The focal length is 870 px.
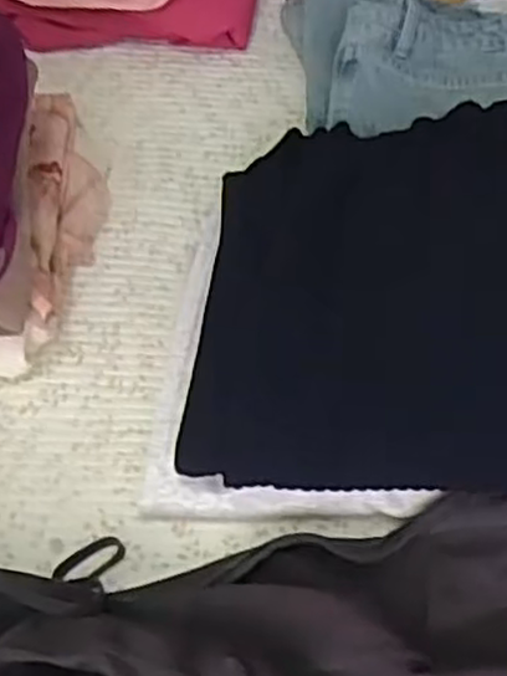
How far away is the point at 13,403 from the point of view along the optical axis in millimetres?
658

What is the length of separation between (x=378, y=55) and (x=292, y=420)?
14.08 inches

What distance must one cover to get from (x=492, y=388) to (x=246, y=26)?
1.543ft

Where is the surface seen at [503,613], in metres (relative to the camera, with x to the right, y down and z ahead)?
(0.162, 0.178, 0.565)

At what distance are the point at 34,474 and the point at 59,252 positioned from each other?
17.1 centimetres

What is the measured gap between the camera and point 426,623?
56.8 centimetres

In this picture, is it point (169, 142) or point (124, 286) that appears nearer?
point (124, 286)

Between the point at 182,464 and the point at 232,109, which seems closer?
the point at 182,464

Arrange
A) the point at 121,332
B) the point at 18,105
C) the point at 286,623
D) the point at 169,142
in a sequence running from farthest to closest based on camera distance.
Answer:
1. the point at 169,142
2. the point at 121,332
3. the point at 18,105
4. the point at 286,623

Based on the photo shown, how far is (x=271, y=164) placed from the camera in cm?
67.7

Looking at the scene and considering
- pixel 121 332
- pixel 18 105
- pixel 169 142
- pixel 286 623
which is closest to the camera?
pixel 286 623

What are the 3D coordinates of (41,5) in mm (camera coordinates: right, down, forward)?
(-199, -312, 808)

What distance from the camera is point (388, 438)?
1.899ft

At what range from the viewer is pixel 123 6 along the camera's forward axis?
79.8 centimetres

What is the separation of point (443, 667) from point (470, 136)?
38.6cm

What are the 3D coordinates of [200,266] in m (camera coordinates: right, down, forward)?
(-0.040, -0.055, 0.658)

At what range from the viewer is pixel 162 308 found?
704 millimetres

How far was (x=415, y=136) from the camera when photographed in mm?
685

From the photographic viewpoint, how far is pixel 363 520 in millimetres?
605

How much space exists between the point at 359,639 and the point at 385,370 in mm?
169

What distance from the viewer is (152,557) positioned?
598mm

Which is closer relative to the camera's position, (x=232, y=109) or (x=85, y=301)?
(x=85, y=301)

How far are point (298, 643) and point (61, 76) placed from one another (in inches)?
22.72
